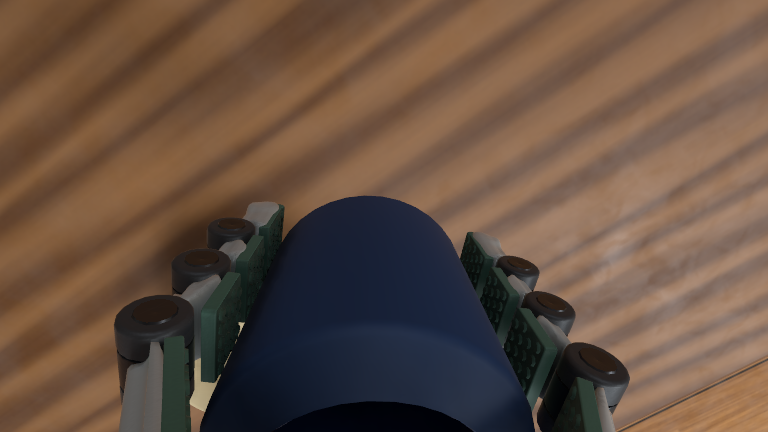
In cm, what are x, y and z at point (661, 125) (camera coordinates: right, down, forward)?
(21.4, -7.0, 29.8)

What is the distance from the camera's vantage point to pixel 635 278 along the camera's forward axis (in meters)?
0.349

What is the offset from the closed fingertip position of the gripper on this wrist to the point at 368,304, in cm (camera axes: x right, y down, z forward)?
(0.0, 0.2, -6.6)

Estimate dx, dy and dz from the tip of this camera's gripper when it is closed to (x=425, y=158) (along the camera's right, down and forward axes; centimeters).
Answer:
(3.6, -6.1, 15.0)

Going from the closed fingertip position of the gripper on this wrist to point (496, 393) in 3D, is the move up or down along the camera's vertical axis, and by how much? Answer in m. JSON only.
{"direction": "down", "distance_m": 0.021}

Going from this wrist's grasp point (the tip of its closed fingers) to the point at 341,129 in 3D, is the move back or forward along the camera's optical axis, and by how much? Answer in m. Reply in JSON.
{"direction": "forward", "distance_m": 0.139}

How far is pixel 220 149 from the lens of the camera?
28.9cm

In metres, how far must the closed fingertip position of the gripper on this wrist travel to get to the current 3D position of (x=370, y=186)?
0.162

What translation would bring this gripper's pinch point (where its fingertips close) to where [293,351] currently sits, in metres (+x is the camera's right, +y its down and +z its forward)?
(-0.014, 0.010, -0.072)

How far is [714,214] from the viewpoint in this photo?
0.329 meters

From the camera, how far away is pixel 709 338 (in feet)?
1.246

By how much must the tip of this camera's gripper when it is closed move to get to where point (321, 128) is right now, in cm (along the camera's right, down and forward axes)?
(-4.3, -8.2, 13.8)

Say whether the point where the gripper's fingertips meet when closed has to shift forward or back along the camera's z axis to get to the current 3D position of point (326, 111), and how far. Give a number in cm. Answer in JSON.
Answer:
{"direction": "forward", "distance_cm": 13.4}

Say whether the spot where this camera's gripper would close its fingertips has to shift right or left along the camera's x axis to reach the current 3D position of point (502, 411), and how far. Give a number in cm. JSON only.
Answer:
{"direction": "right", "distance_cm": 2.9}

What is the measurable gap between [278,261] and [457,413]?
0.075 m

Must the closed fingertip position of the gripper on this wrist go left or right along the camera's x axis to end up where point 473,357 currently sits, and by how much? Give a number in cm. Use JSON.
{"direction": "right", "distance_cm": 2.2}

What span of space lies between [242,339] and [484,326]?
59mm

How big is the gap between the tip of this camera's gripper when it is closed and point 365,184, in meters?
0.161

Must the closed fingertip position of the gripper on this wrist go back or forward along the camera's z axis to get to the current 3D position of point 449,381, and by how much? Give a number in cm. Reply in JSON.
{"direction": "back", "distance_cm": 7.2}

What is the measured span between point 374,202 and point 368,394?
80 mm
